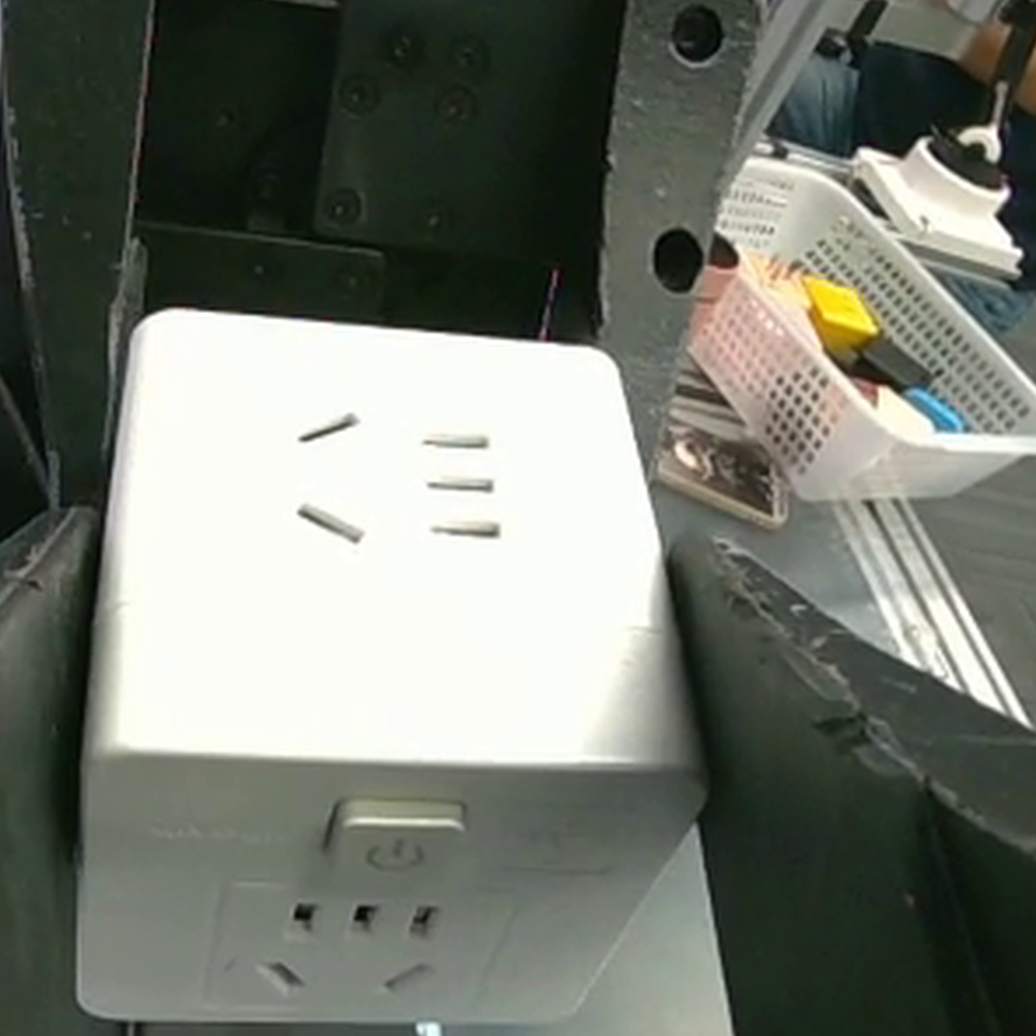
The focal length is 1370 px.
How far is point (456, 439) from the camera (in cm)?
15.1
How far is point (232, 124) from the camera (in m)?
0.216
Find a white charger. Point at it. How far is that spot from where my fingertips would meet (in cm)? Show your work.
Where the fingertips would meet: at (397, 561), depth ≈ 14.9 cm
White charger: at (397, 775), depth ≈ 12.3 cm
Forward = object depth - fingertip depth = 12.3 - 14.9 = -2.6 cm
Right of the fingertips ≈ 0.0 cm
Down from the fingertips ≈ 1.6 cm
Distance = sqrt(forward^2 + right^2 + down^2) = sqrt((-2.6)^2 + 0.0^2 + 1.6^2) = 3.1 cm
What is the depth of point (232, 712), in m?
0.121
